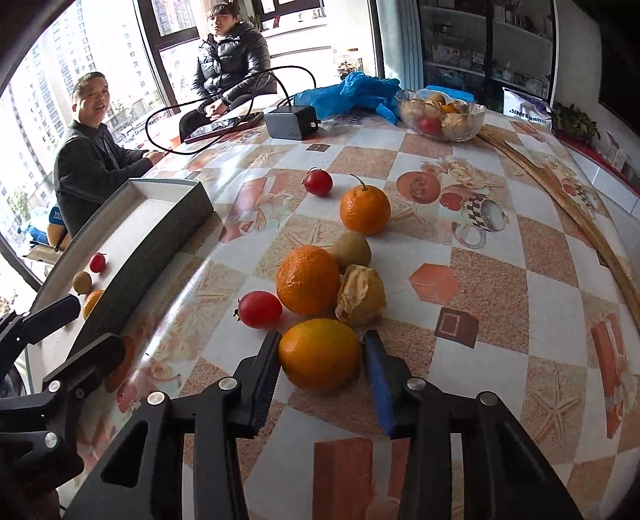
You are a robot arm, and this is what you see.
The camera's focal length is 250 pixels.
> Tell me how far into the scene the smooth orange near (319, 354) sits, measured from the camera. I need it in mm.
about 100 millimetres
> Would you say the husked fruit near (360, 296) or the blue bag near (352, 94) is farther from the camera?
the blue bag
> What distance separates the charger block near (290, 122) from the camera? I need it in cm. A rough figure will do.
about 28 centimetres
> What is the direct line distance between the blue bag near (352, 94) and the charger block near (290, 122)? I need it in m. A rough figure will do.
about 0.11 metres
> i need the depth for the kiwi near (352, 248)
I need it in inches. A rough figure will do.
about 5 inches
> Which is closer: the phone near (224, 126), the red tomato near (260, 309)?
the red tomato
